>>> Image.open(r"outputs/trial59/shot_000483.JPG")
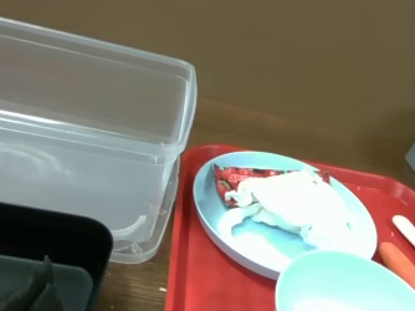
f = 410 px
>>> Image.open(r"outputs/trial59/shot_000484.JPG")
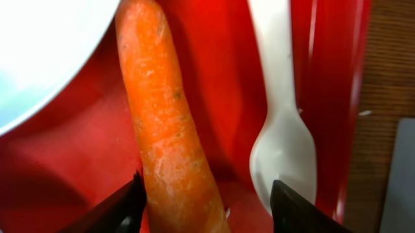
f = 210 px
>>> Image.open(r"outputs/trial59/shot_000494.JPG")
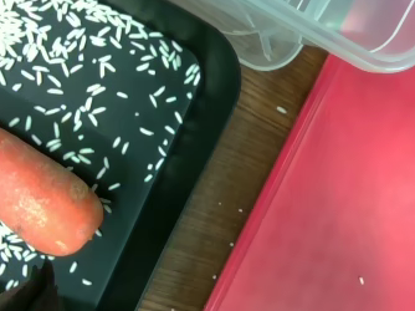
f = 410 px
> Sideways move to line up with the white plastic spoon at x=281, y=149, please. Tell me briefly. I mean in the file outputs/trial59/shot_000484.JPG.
Roughly 3.4 cm right for the white plastic spoon at x=281, y=149.
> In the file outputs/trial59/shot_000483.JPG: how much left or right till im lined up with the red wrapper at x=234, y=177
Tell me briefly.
Estimate: 2.1 cm left.
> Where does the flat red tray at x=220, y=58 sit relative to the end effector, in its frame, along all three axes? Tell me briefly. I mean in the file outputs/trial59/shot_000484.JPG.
About 0.7 cm right, 5.4 cm up and 2.5 cm forward.
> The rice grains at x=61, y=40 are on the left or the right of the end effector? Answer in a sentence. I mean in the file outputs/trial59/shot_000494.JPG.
I'd say left.
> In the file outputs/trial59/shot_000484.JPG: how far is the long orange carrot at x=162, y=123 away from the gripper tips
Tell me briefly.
About 4.3 cm from the long orange carrot at x=162, y=123.
